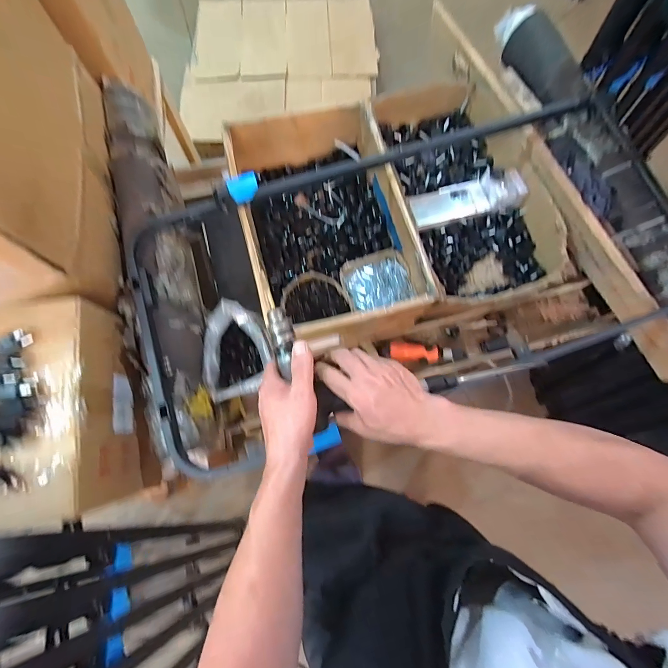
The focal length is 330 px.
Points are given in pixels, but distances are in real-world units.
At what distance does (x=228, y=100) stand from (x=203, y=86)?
146 mm

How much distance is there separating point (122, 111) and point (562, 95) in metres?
1.06

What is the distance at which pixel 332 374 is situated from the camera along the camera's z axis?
41.9 centimetres

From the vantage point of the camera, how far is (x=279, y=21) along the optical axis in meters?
1.94

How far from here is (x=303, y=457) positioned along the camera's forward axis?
39.1 centimetres

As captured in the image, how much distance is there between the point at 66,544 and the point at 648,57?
1.65 m

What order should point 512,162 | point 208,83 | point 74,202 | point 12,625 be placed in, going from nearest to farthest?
1. point 12,625
2. point 74,202
3. point 512,162
4. point 208,83

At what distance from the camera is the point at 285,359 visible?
43.4cm

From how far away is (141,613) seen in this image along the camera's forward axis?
30.25 inches

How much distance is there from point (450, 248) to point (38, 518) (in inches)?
37.03

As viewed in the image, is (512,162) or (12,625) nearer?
(12,625)

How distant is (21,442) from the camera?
1.617ft

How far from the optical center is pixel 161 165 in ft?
2.42

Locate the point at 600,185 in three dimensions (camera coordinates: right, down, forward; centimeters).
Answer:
(61.8, -34.4, 77.4)

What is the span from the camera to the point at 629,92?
95.9 centimetres

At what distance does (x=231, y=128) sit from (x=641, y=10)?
982mm

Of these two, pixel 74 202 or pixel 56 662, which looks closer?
pixel 56 662

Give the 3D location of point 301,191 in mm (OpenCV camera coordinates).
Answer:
(-87, -385, 901)

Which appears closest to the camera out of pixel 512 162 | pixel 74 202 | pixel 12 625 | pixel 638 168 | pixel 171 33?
pixel 12 625

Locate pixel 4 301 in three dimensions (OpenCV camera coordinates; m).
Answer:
(-0.515, -0.051, 0.523)

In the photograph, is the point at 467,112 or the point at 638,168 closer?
the point at 638,168

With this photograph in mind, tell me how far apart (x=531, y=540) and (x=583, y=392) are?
0.76 m

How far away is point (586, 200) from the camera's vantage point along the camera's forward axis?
0.74 meters
